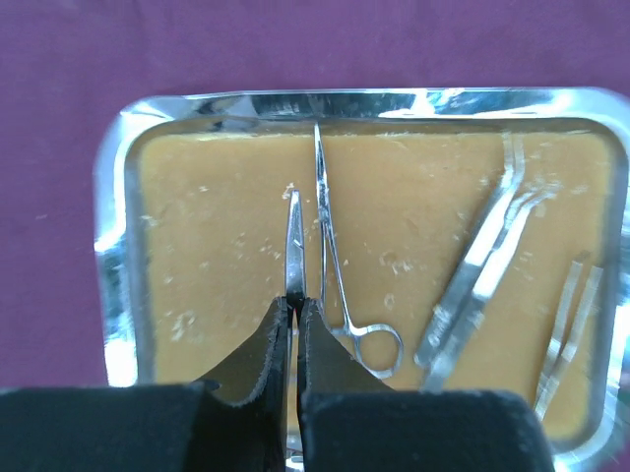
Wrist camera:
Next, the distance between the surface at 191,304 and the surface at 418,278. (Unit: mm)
around 117 millimetres

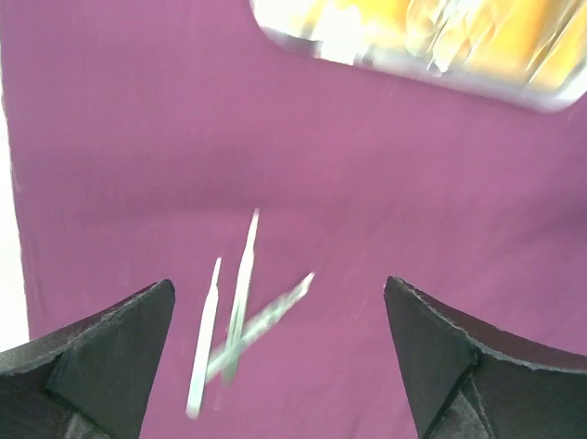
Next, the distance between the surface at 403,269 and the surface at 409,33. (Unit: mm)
around 174 millimetres

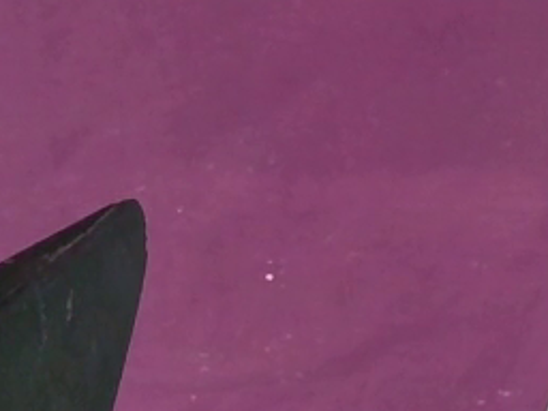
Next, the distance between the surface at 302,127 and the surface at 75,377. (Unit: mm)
around 145 millimetres

